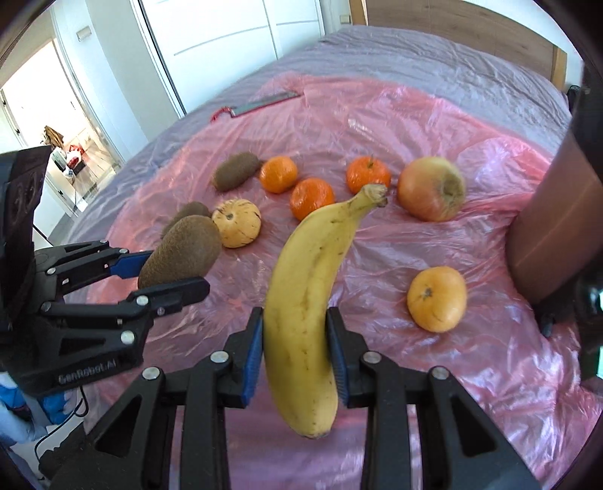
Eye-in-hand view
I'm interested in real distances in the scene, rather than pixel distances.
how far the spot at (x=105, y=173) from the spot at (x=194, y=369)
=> 2657 millimetres
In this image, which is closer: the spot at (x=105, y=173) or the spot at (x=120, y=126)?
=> the spot at (x=120, y=126)
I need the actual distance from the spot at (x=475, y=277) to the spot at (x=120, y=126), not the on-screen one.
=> 1633 millimetres
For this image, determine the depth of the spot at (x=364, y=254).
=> 192 millimetres
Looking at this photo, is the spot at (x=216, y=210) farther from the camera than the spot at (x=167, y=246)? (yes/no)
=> yes
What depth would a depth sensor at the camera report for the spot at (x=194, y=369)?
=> 69 millimetres
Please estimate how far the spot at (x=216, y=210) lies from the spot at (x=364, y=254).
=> 156 millimetres
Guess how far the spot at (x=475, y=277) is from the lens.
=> 160 millimetres
